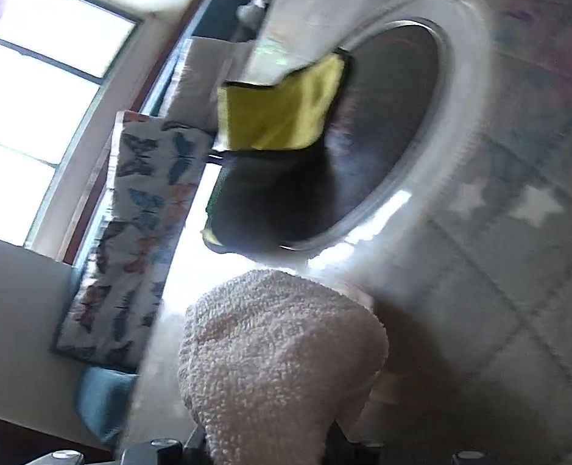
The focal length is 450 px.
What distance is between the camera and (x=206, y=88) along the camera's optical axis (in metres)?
2.127

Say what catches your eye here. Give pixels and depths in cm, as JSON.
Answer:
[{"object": "yellow cloth", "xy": [279, 107], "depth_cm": 50.9}, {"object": "pink towel", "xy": [279, 381], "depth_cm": 11.0}, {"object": "butterfly-print cushion", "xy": [139, 235], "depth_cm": 182.8}]

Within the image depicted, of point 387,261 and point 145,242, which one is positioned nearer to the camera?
point 387,261

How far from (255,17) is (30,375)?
212.9cm

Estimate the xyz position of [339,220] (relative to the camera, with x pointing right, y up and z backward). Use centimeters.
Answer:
(3.8, 0.9, -32.3)

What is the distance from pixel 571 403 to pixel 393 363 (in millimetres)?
99

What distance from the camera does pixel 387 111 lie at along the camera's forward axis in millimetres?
335

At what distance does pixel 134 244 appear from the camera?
180.4 centimetres

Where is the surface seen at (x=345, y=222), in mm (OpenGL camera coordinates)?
(41, 8, -316)

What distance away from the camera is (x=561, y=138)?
18.4 centimetres

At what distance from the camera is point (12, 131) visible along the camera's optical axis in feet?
8.250

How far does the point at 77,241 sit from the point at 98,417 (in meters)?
1.171

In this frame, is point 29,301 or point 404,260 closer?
point 404,260

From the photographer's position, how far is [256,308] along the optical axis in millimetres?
140

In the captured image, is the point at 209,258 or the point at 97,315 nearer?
the point at 209,258

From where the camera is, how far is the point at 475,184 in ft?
0.728

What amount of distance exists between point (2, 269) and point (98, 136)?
1208 millimetres

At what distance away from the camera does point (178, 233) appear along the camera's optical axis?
1.800 meters
